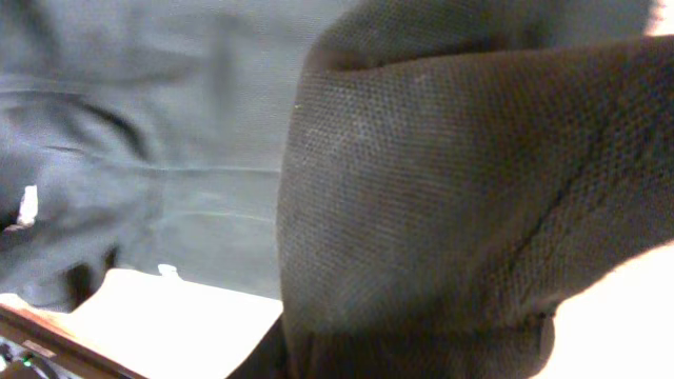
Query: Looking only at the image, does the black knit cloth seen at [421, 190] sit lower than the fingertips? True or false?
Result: false
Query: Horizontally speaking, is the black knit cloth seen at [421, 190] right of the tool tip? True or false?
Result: true
